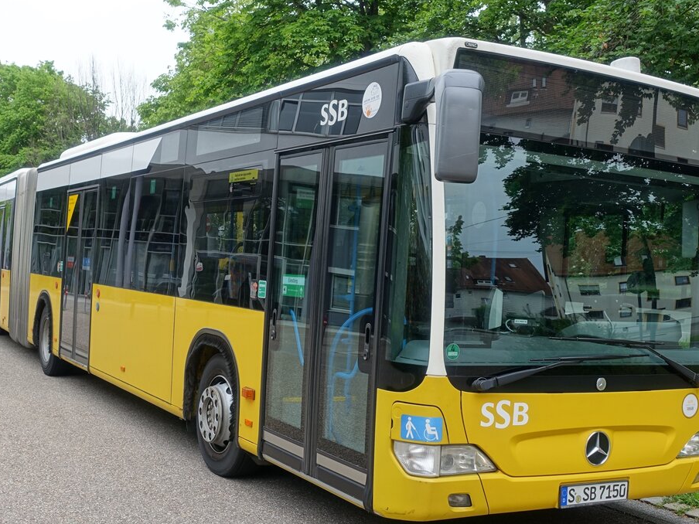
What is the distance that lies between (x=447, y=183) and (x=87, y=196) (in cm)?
713

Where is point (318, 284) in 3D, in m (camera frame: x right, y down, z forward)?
(-0.20, 0.14, 5.40)

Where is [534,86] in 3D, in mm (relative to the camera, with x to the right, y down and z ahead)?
(1035, -978, 4826)

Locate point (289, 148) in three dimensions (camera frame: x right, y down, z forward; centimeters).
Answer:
(-41, -79, 596)

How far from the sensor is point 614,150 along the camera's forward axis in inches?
200

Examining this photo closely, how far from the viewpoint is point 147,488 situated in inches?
250

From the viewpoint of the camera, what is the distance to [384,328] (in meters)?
4.65

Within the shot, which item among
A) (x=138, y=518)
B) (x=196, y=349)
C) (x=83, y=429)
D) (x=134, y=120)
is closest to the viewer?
(x=138, y=518)

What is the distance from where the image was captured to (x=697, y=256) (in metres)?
5.33

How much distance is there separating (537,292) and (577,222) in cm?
53

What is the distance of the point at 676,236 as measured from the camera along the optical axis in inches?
208

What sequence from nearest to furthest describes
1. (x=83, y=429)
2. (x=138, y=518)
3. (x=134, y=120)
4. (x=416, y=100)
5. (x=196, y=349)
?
1. (x=416, y=100)
2. (x=138, y=518)
3. (x=196, y=349)
4. (x=83, y=429)
5. (x=134, y=120)

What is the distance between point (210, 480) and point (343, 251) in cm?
251

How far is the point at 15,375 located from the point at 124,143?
4.49 m

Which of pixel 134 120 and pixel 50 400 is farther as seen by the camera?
pixel 134 120

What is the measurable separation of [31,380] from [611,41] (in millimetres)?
9147

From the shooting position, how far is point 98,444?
7.80 metres

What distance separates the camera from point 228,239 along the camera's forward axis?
264 inches

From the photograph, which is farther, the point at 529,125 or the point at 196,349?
the point at 196,349

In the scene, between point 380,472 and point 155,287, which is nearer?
point 380,472

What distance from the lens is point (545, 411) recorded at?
15.5ft

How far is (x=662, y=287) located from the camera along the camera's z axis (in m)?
5.16

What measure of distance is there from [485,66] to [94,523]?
367 cm
